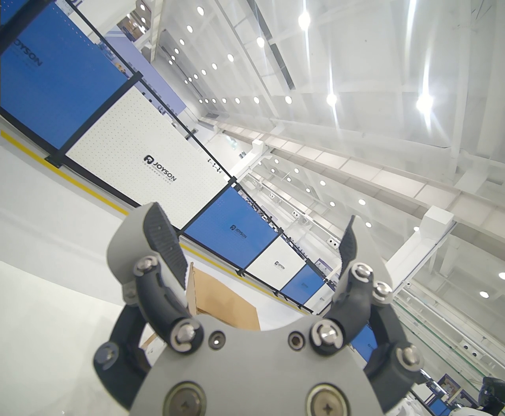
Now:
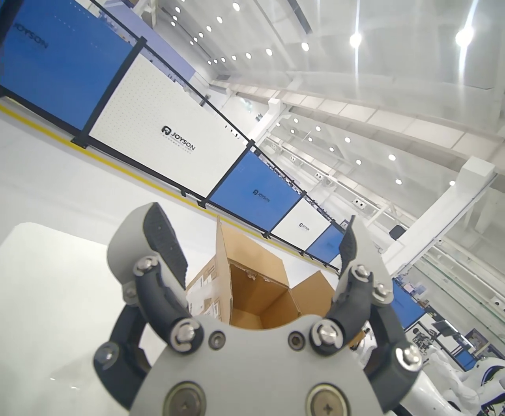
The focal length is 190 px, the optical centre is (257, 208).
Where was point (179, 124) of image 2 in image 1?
[163, 154]
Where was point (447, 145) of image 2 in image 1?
[410, 195]
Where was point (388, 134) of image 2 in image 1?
[358, 181]
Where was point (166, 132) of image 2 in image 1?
[148, 161]
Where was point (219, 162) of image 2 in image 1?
[199, 194]
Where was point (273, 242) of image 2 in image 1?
[247, 281]
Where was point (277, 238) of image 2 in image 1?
[252, 277]
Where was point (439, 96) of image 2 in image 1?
[403, 151]
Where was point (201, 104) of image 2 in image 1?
[186, 138]
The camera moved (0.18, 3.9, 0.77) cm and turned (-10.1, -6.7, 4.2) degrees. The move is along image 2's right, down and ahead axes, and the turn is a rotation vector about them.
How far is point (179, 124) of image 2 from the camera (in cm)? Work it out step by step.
Match in image 1: (163, 154)
Lens distortion: small
With the camera's turn undone = (163, 154) rotated by (10.1, 6.7, -4.2) degrees = (179, 126)
Parallax in y = 126 - 124 = 2 px, too small to triangulate
Depth ≈ 213.7 cm
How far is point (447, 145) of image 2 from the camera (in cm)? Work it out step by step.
Match in image 1: (410, 195)
Lens distortion: too large to triangulate
Depth ≈ 640.3 cm
